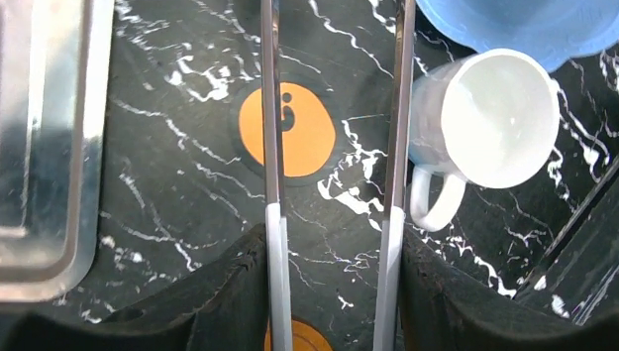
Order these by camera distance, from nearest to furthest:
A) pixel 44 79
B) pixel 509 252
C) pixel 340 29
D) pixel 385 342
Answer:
pixel 385 342
pixel 44 79
pixel 340 29
pixel 509 252

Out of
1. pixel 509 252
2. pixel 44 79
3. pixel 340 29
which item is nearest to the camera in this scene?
pixel 44 79

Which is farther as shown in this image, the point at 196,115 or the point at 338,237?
the point at 338,237

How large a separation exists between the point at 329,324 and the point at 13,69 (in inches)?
11.37

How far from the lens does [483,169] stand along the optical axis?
295mm

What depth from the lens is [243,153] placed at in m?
0.324

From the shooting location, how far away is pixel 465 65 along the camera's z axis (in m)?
0.256

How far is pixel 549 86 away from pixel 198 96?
240 mm

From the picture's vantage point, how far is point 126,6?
0.300 meters

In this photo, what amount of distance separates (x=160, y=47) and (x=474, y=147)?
9.52 inches

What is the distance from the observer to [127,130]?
1.010 ft

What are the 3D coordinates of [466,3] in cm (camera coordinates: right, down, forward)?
(12.8, -14.0, 34.1)

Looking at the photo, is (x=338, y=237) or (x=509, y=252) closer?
(x=338, y=237)

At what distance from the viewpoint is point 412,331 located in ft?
0.358

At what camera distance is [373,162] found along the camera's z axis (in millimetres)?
344

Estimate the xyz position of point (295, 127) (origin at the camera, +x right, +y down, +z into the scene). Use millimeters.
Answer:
(-10, -36, 327)

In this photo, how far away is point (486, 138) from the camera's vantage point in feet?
1.066

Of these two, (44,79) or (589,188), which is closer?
(44,79)

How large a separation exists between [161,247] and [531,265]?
1.055 ft

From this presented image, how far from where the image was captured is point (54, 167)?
11.83 inches

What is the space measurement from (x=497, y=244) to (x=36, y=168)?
0.367 m

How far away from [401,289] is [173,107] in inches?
9.39

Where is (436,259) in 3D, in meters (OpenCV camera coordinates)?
(0.033, 0.022, 0.108)
